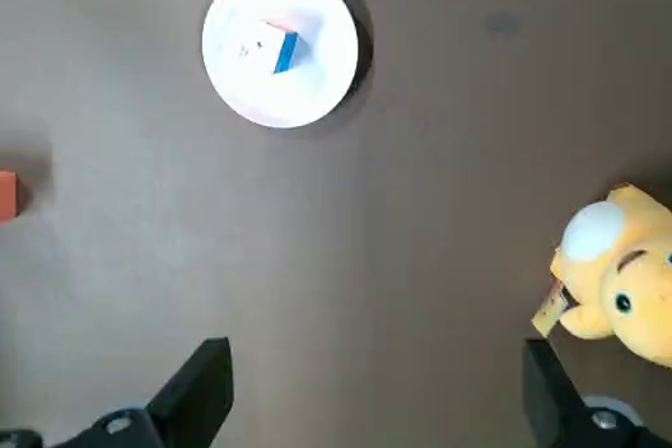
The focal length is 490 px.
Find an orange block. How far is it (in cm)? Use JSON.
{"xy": [7, 178], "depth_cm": 62.8}
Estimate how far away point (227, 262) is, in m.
0.65
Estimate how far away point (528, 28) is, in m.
0.57
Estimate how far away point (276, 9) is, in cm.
57.2
